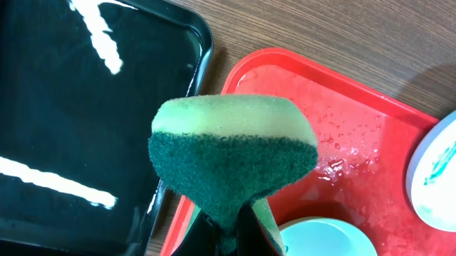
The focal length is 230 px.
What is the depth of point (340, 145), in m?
0.26
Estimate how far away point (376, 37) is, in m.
0.24
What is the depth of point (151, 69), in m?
0.22
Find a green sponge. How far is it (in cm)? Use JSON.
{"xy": [233, 141], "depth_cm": 6.9}
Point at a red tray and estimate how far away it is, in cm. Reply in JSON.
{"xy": [371, 130], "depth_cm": 26.2}
